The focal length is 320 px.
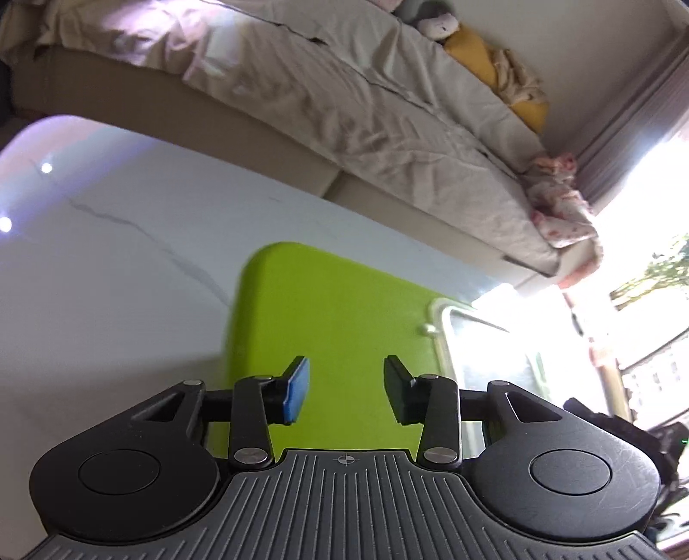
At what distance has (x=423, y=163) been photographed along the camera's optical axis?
951 mm

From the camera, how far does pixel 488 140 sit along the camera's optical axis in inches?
58.09

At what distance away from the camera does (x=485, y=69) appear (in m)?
1.231

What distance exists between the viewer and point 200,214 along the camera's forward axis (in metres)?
0.399

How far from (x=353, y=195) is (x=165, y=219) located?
29.79 inches

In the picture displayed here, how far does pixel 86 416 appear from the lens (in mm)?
202

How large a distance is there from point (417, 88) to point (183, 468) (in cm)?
158.1

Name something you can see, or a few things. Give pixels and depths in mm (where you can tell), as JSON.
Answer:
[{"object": "lime-green storage box", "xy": [340, 319]}, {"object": "clear lid", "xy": [487, 340]}, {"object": "bright window", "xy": [646, 267]}, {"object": "white marble table", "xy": [108, 267], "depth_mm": 287}]

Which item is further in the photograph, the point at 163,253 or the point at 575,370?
the point at 575,370

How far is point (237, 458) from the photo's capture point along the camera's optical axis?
0.061m

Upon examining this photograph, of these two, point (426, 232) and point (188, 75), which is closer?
point (188, 75)

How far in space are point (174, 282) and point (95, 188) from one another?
0.184 m

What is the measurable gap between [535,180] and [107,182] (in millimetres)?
1865

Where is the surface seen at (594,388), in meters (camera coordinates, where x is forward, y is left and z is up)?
(2.153, -2.269, -0.948)

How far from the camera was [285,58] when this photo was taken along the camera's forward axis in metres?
0.756

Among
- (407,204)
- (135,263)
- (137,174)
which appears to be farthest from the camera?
(407,204)

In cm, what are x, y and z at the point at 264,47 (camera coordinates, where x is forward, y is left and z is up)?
(73.0, 23.2, 68.4)

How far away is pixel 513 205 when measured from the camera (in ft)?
3.914
